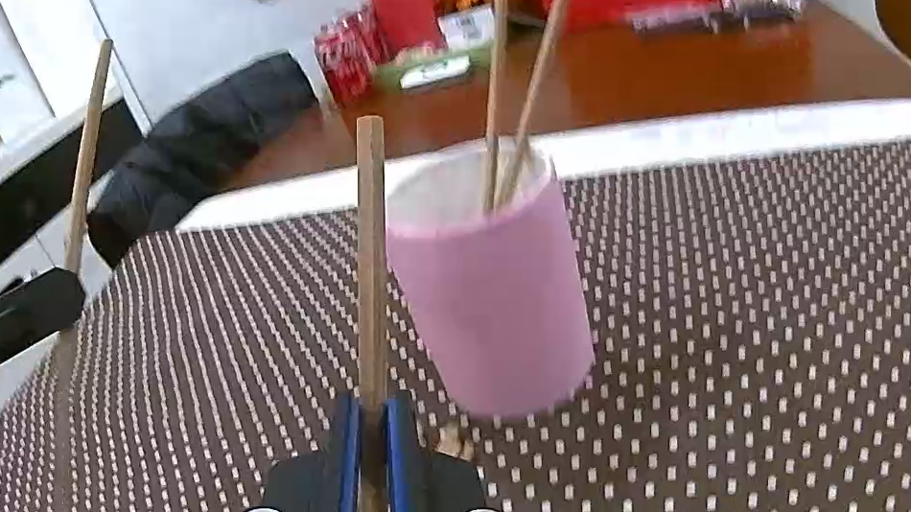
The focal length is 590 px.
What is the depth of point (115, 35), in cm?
136.1
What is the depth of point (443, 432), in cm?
28.4
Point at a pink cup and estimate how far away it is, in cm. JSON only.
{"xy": [494, 287], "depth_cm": 23.4}
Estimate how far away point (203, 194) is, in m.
0.828
